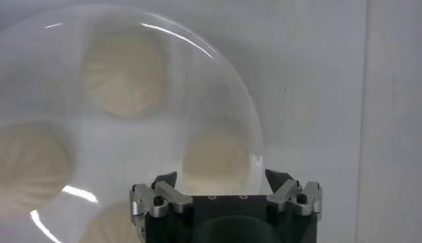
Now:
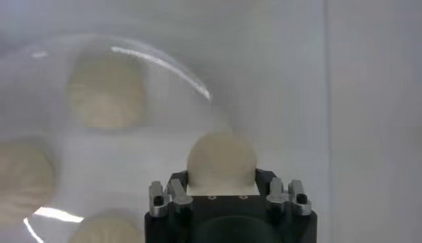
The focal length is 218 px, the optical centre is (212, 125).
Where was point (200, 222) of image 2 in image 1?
on the gripper
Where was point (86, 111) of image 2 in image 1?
[102, 93]
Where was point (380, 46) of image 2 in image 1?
out of view
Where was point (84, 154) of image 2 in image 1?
[99, 140]
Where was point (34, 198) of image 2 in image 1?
[47, 185]
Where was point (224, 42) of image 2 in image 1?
[255, 20]
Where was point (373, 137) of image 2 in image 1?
[407, 134]
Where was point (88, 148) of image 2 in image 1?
[103, 134]
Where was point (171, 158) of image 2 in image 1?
[192, 148]
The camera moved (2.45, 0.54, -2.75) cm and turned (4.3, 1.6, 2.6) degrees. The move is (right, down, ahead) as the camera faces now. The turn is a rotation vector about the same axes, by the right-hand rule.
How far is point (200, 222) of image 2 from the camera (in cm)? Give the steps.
Match in image 1: it moves with the camera, so can't triangulate
Depth by eye ≈ 13.8 cm
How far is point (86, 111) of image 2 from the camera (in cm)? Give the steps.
Match in image 1: (102, 93)
Lens distortion: small
Without the rotation = (102, 93) rotated by (-4.3, -1.6, -2.6) degrees = (94, 114)
Disparity in x = 94 - 86 = 8 px, too small to triangulate
Depth by eye ≈ 25.7 cm
